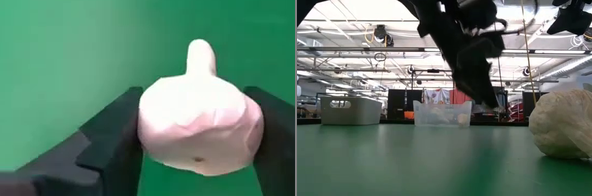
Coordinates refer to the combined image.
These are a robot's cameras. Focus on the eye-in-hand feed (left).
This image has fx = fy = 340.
Side to side, the width of the small white garlic-like bulb at column 198, row 120 is about 3.4 centimetres.
The estimated depth of the small white garlic-like bulb at column 198, row 120 from the camera is 8.2 centimetres.
